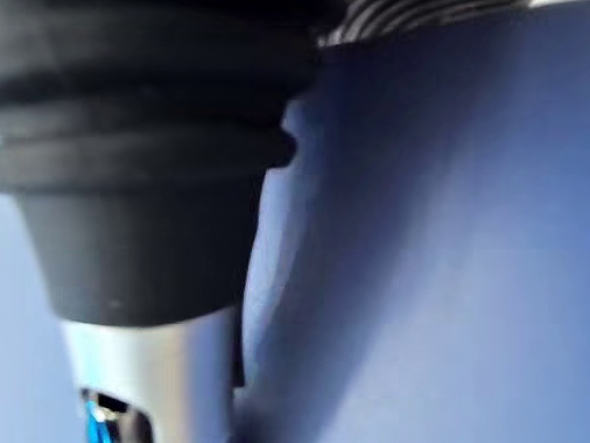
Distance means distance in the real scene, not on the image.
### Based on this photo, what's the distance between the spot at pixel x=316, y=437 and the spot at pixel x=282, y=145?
Somewhere around 3.4 inches.

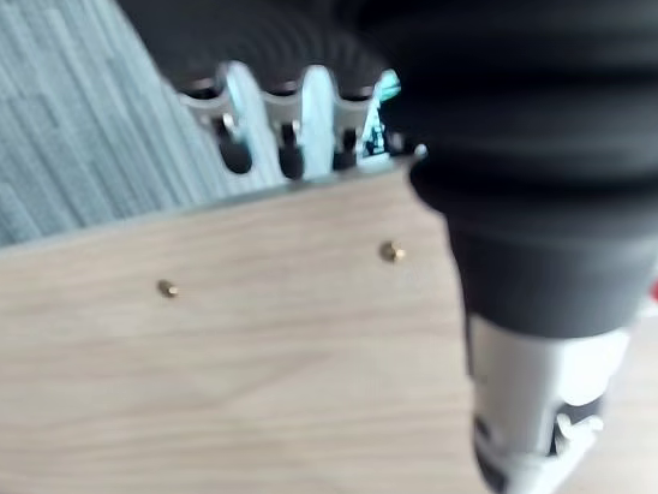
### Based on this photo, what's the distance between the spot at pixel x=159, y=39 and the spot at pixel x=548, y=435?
Somewhere around 4.0 inches.

